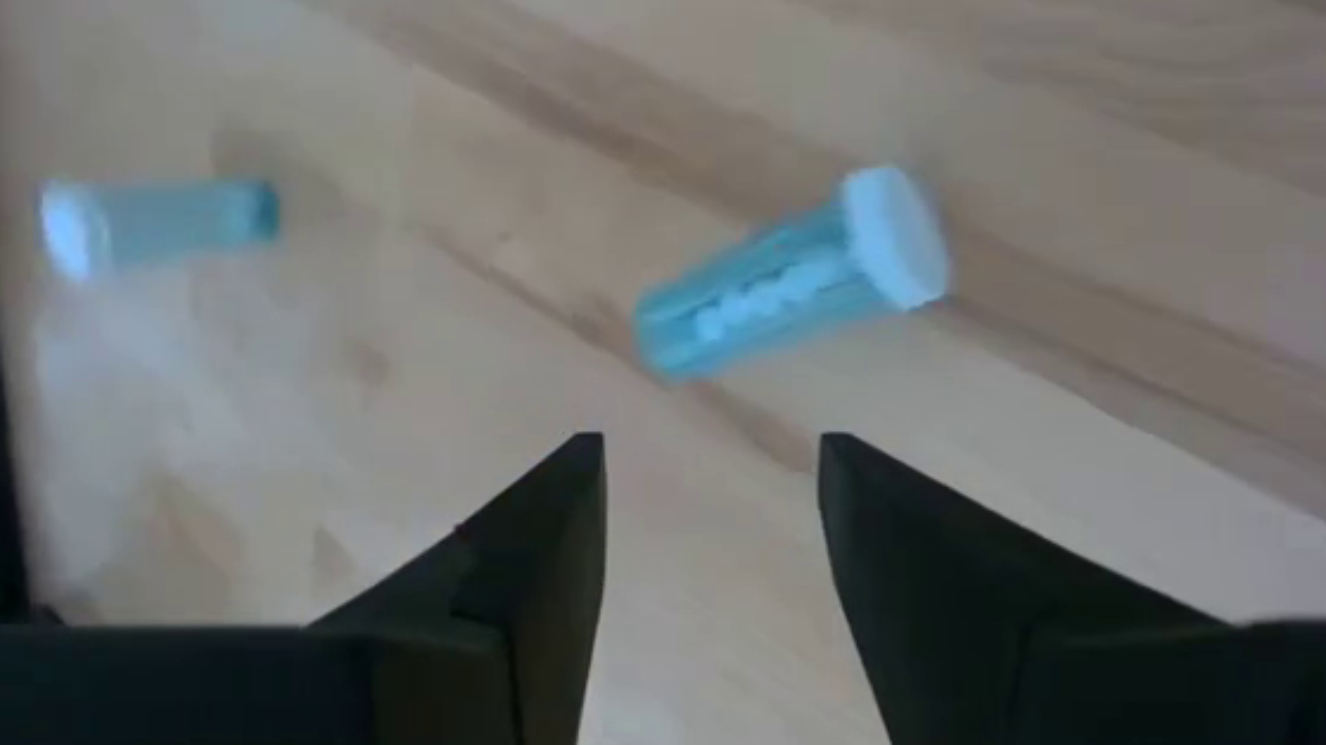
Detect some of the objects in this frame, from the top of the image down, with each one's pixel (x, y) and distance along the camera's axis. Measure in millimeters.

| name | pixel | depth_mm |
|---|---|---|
| light blue tube | [91, 231] | 226 |
| blue bottle with white cap | [878, 247] | 137 |

